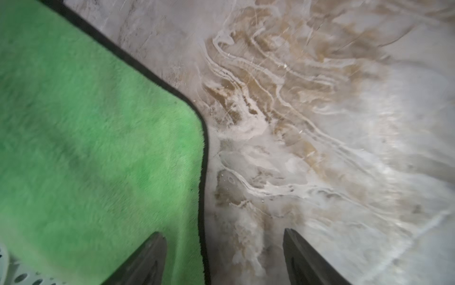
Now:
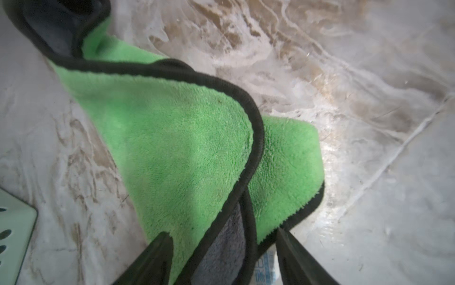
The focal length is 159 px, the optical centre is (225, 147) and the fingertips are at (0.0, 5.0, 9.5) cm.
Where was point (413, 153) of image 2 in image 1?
[427, 251]
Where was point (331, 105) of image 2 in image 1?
[324, 183]
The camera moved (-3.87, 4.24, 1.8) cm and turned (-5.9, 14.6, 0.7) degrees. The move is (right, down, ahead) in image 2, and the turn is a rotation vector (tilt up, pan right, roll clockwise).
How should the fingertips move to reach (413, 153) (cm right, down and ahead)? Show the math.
Same point in image 1: (427, 251)
Lens distortion: small
With the camera's turn undone = (427, 251) rotated by (5.9, -14.6, -0.7) degrees = (340, 208)
Parallax in x = 340 - 413 = -73 px
Pixels from centre = 340 - 225 = 115 px
Depth = (focal length * move right - pixels from centre * move ahead) / parallax = (159 * (-3.87) - 115 * 1.8) / (-73) = (-615.33 - 207) / (-73) = -822.33 / (-73) = 11.3 cm
Right of the camera = (x - centre x) * depth / focal length = (413 - 225) * 11.3 / 159 = 13.4 cm
Down from the camera = (y - centre y) * depth / focal length = (153 - 147) * 11.3 / 159 = 0.4 cm
From the fingertips = (right, down, depth) - fingertips = (13.4, 0.4, 11.3) - (0.0, 5.0, 9.5) = (13.4, -4.6, 1.8) cm
Between the fingers? no
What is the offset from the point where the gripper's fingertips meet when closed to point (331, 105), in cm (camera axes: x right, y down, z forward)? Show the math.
Same point in image 1: (324, 183)
Lens distortion: small
With the camera's turn undone = (324, 183) rotated by (5.9, -14.6, -0.7) degrees = (274, 162)
Parallax in x = 274 - 331 = -57 px
Pixels from centre = 274 - 225 = 49 px
Depth = (focal length * move right - pixels from centre * move ahead) / parallax = (159 * (-3.87) - 49 * 1.8) / (-57) = (-615.33 - 88.2) / (-57) = -703.53 / (-57) = 12.3 cm
Right of the camera = (x - centre x) * depth / focal length = (331 - 225) * 12.3 / 159 = 8.2 cm
Down from the camera = (y - centre y) * depth / focal length = (105 - 147) * 12.3 / 159 = -3.2 cm
From the fingertips = (right, down, depth) - fingertips = (8.2, -3.2, 12.3) - (0.0, 5.0, 9.5) = (8.2, -8.2, 2.8) cm
Between the fingers? no
